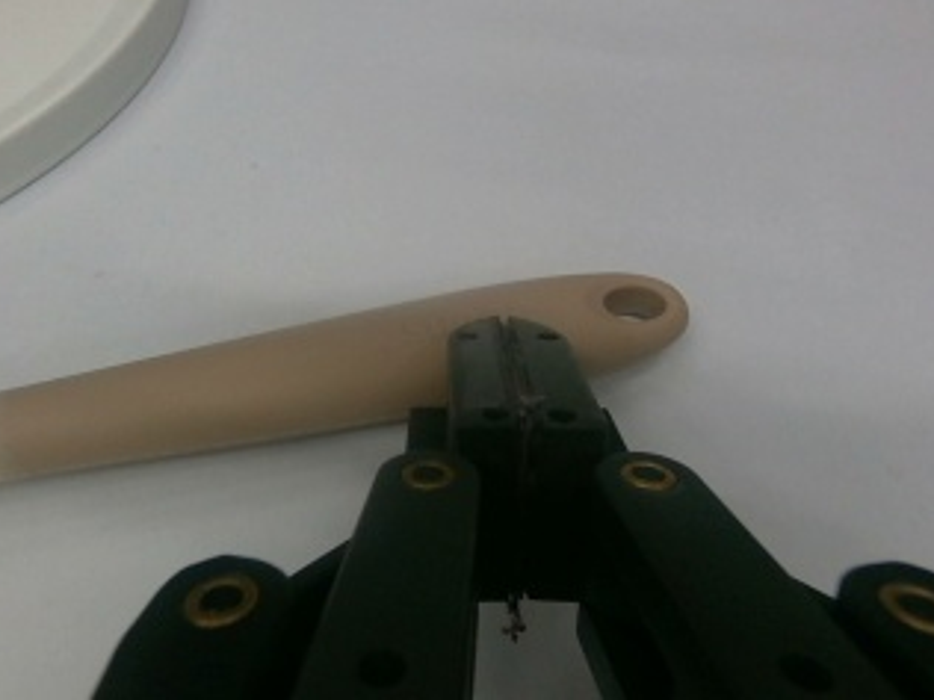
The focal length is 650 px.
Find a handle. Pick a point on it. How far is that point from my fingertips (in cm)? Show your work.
Where the fingertips would meet: at (487, 382), depth ≈ 11.2 cm
Handle: at (335, 373), depth ≈ 10.9 cm
Ahead = object depth - fingertip depth = 10.9 - 11.2 = -0.3 cm
Right of the fingertips ≈ -2.6 cm
Down from the fingertips ≈ -0.2 cm
Straight-line distance = √(ahead² + right² + down²) = √((-0.3)² + (-2.6)² + (-0.2)²) = 2.6 cm
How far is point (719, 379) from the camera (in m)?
0.125
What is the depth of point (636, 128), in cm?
16.3
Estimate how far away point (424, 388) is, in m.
0.093
